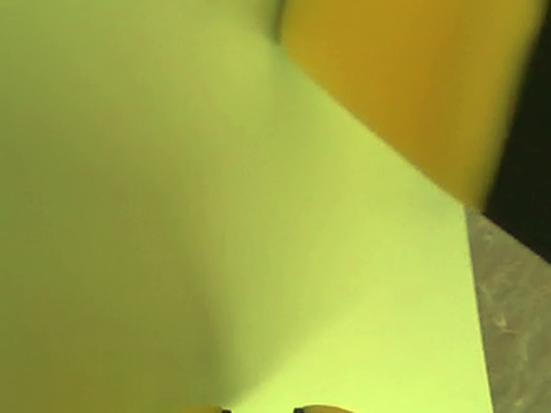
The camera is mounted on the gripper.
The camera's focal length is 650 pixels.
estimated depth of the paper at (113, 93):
0.075 m
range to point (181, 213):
0.086 m
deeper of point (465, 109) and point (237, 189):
point (237, 189)
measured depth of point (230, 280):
0.094 m
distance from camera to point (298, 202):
0.100 m
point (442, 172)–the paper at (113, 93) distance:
0.038 m
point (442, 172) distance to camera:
0.065 m
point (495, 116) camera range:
0.061 m
